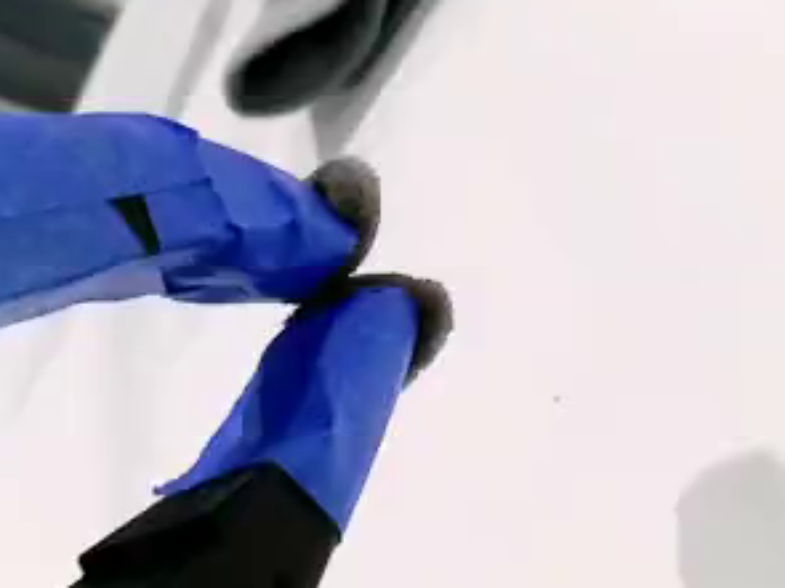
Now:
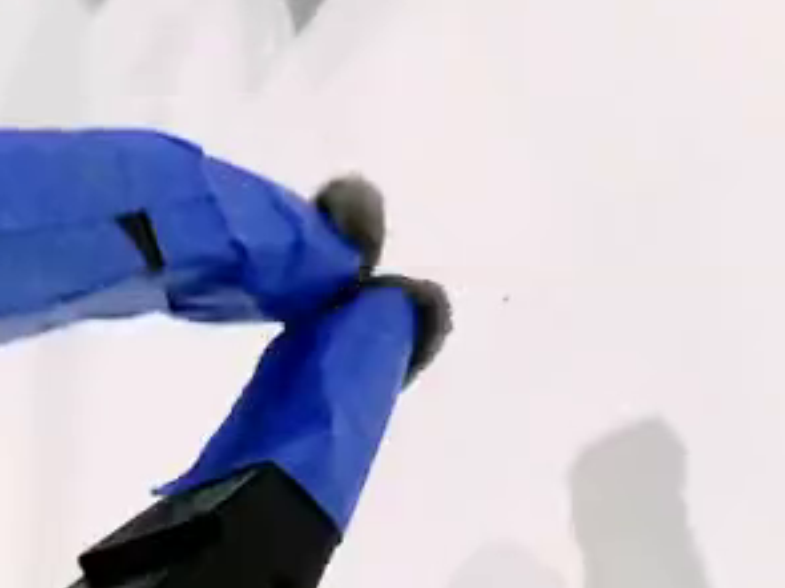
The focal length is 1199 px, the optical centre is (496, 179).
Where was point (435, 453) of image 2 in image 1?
[509, 558]
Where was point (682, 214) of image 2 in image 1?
[717, 292]
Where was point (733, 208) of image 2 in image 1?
[763, 280]
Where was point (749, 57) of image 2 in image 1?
[760, 138]
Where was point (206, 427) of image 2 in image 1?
hidden
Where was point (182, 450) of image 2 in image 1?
out of view
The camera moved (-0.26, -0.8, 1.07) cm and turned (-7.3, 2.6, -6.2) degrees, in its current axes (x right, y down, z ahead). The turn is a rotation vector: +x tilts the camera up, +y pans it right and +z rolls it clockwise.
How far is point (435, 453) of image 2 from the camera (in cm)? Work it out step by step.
In image 1: (509, 558)
Lens distortion: small
Without the rotation = (509, 558) rotated by (7.3, -2.6, 6.2) degrees = (423, 393)
Parallax in y = 393 - 453 = -60 px
Pixels from centre = 393 - 179 = 214 px
Depth = (focal length * move down - pixels from centre * move ahead) / parallax = (1199 * (-0.8) - 214 * 1.07) / (-60) = (-959.2 - 228.98) / (-60) = -1188.18 / (-60) = 19.8 cm
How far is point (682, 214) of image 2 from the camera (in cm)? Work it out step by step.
In image 1: (717, 292)
Lens distortion: small
Without the rotation = (717, 292) rotated by (7.3, -2.6, 6.2) degrees = (655, 159)
Parallax in y = 159 - 214 = -55 px
Pixels from centre = 159 - 179 = -20 px
Depth = (focal length * move down - pixels from centre * move ahead) / parallax = (1199 * (-0.8) - (-20) * 1.07) / (-55) = (-959.2 - (-21.4)) / (-55) = -937.8 / (-55) = 17.1 cm
